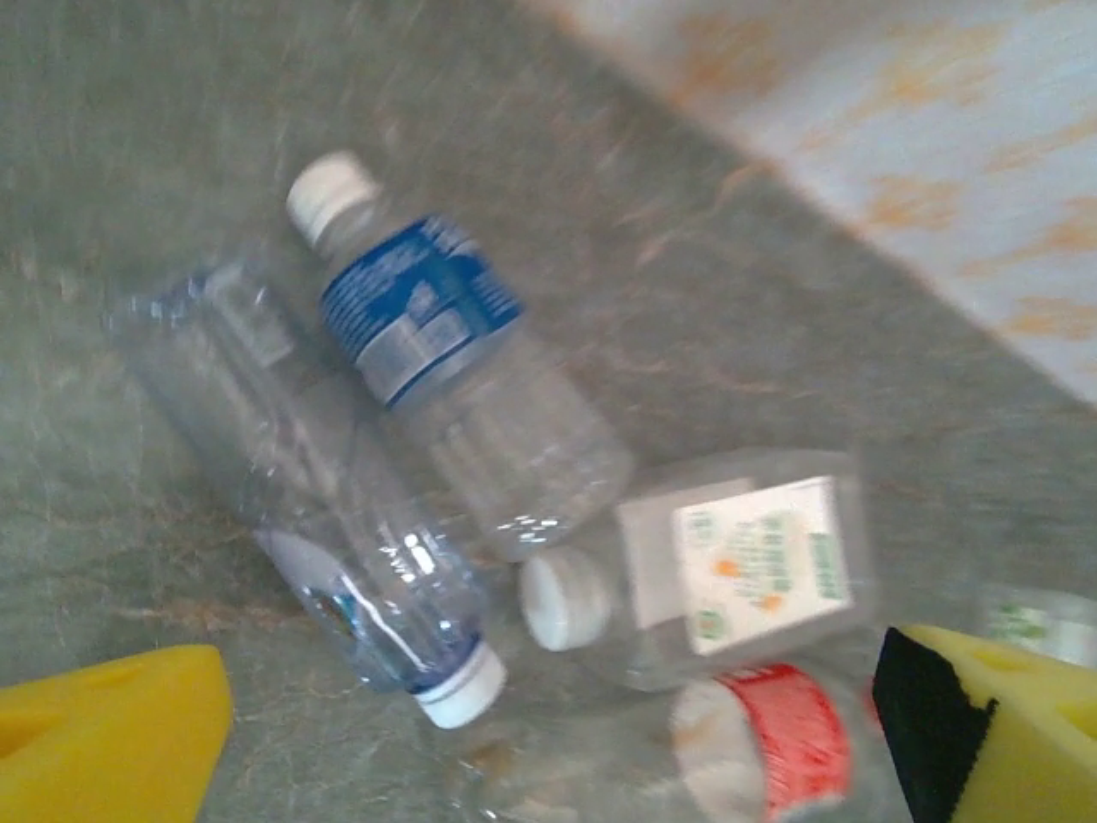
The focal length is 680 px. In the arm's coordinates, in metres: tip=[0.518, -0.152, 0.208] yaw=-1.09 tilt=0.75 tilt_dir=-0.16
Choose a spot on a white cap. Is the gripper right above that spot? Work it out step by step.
White cap: at (461, 688)
Spot straight below the gripper: (341, 572)
Error right in the picture ≈ 0.043 m
Error up in the picture ≈ -0.044 m
Picture right, in the arm's axes = (cos(yaw), sin(yaw)) = (cos(-1.09), sin(-1.09)) = (0.462, -0.887)
Picture up, in the arm's axes = (-sin(yaw), cos(yaw)) = (0.887, 0.462)
Move = error right × picture right + error up × picture up = 0.043 × (0.462, -0.887) + (-0.044) × (0.887, 0.462) = (-0.019, -0.058) m
New position = tip + move = (0.518, -0.152) + (-0.019, -0.058) = (0.499, -0.210) m
Length of the move = √((-0.019)² + (-0.058)²) = 0.061 m
Lined up (within 0.02 m)? 0.061 ≥ 0.02, so no
